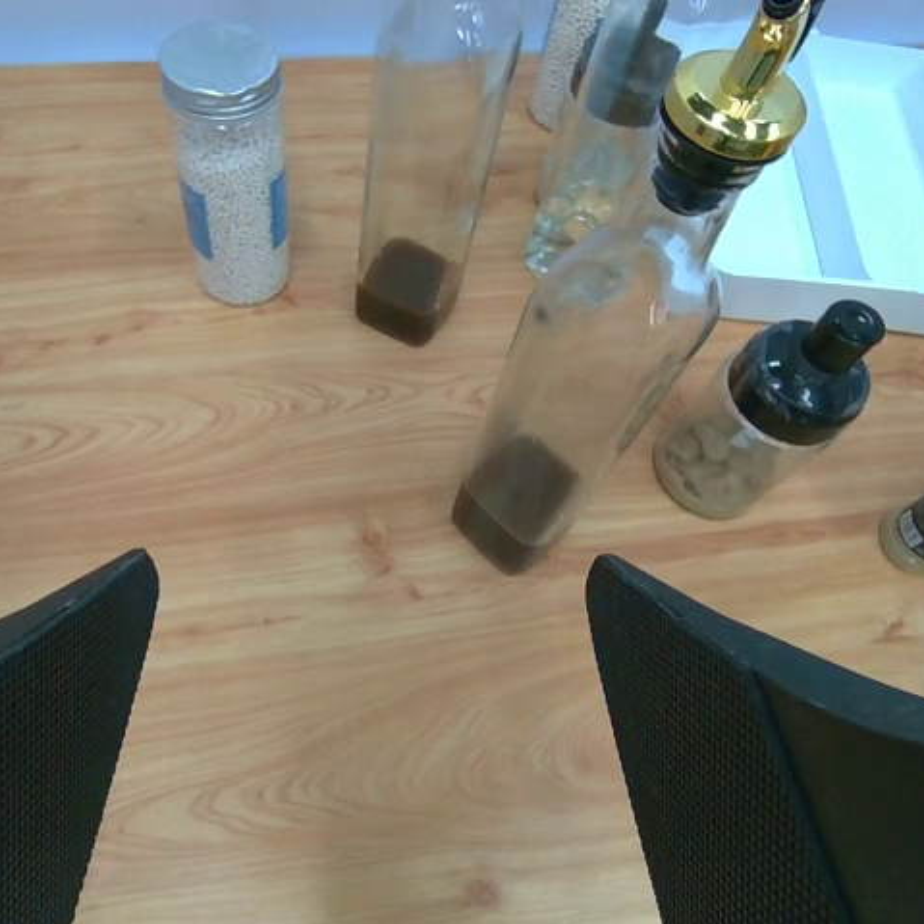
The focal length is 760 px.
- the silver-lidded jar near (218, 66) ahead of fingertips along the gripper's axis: 0.293m
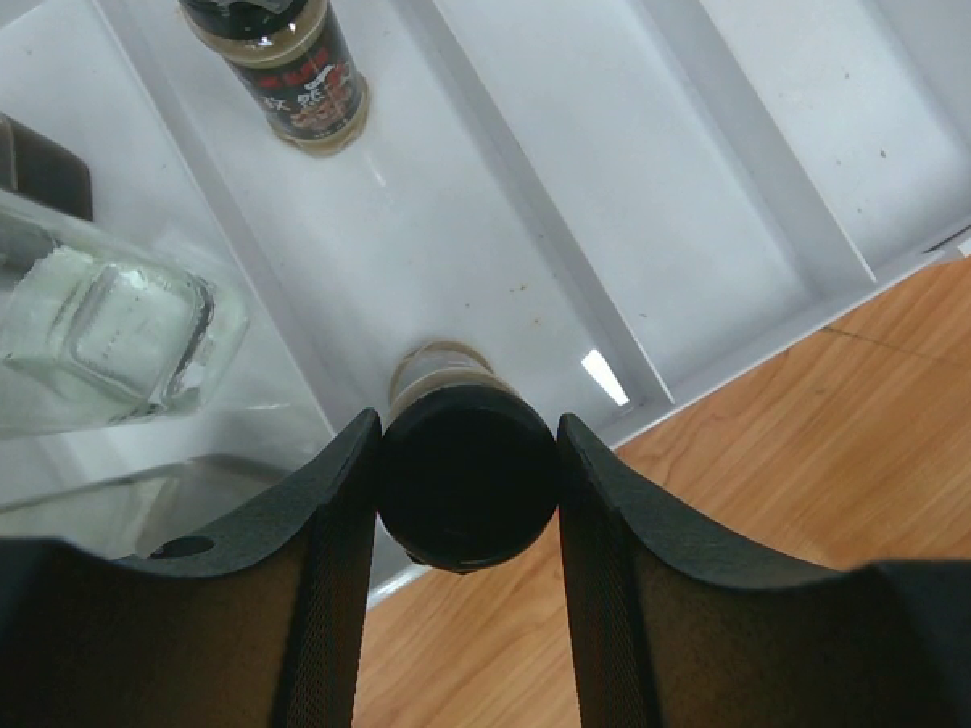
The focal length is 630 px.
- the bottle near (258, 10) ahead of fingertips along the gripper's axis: 0.080m
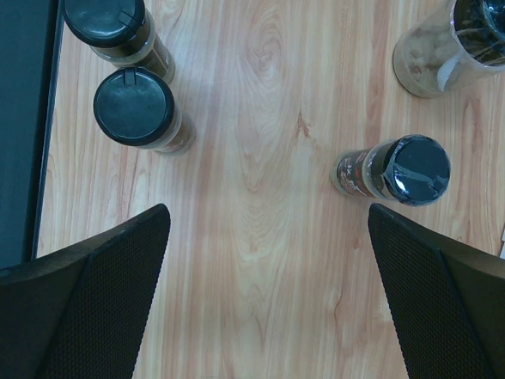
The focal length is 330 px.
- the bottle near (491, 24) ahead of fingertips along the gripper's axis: 0.106m
